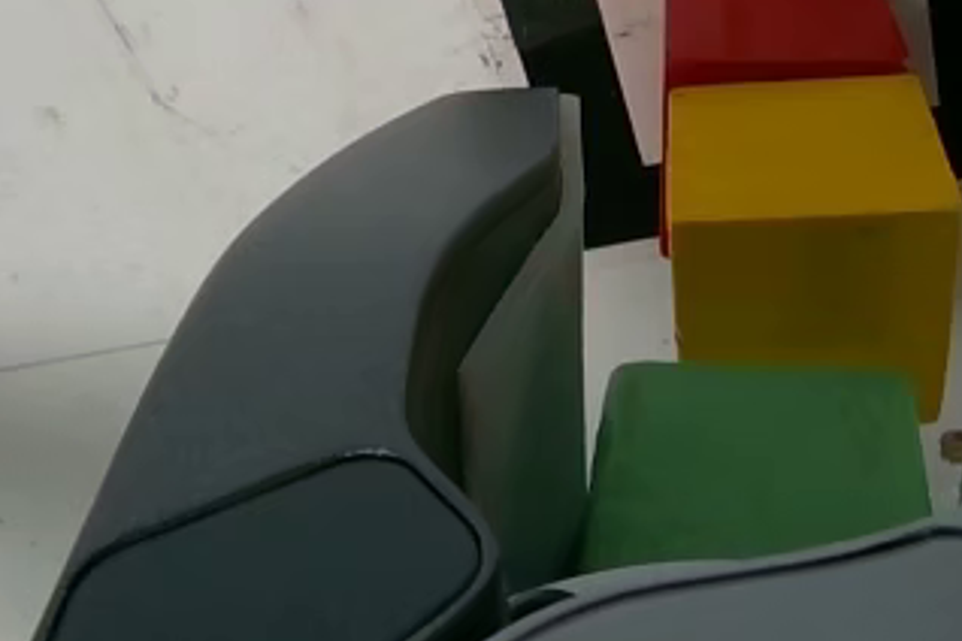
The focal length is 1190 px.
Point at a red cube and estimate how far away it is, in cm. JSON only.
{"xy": [742, 25], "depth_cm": 19.5}
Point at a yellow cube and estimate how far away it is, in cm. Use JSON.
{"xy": [809, 188], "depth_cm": 15.4}
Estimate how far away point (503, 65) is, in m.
0.24
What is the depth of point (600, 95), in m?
0.24
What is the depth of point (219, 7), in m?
0.23
